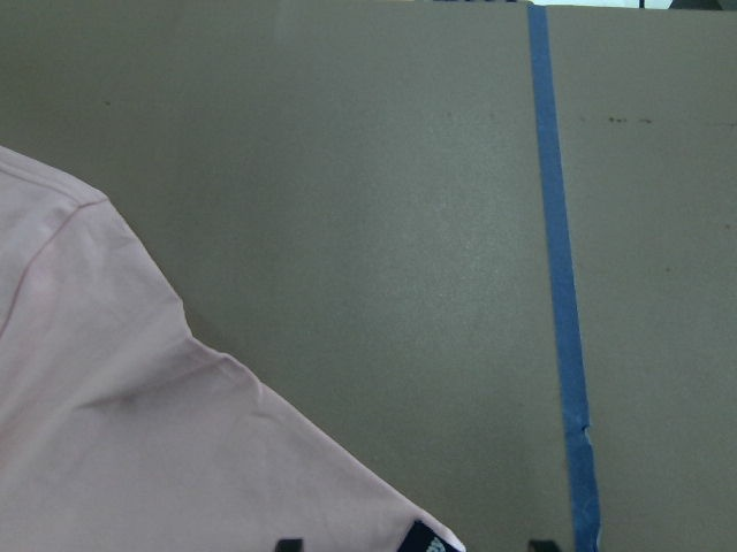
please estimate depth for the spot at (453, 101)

26.5 centimetres

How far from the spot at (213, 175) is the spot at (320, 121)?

5.8 centimetres

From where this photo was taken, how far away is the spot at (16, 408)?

20.1 centimetres

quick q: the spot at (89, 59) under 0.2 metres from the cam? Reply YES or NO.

NO

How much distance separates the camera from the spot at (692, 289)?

22.4 centimetres

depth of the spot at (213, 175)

24.6 centimetres

